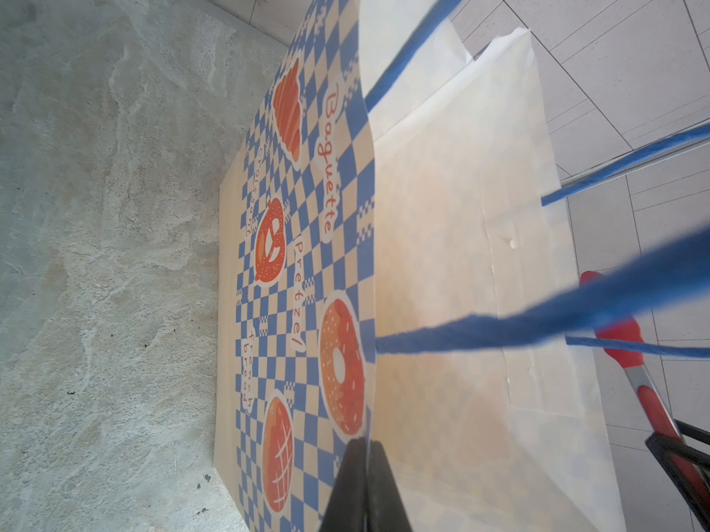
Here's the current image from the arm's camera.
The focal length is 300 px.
The actual distance between the spot at pixel (60, 264) and the spot at pixel (224, 291) is close to 12.8cm.
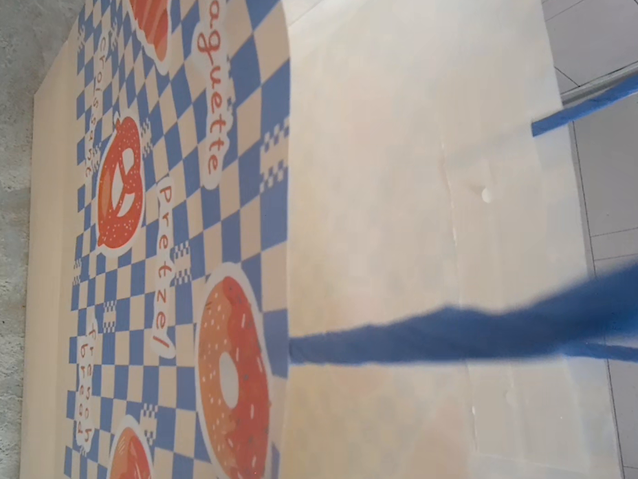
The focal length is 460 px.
The actual distance between the spot at pixel (134, 394) and the spot at pixel (200, 438) is close to 4.4cm.
